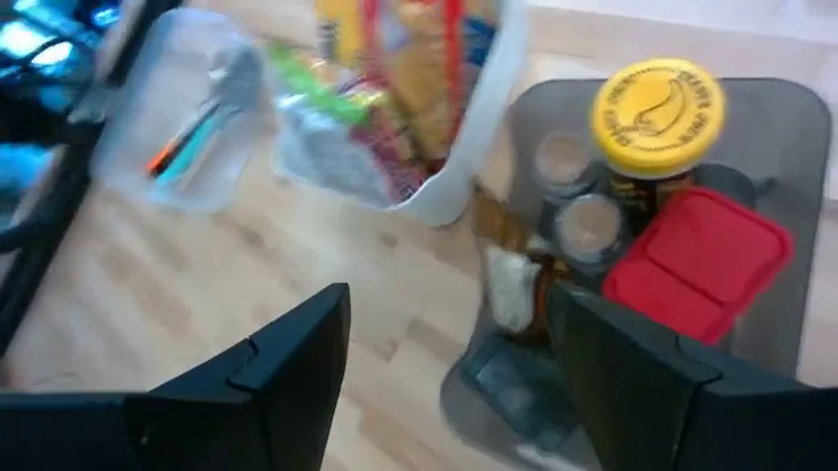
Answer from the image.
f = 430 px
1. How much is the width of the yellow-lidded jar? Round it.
0.05 m.
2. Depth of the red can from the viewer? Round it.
0.18 m.
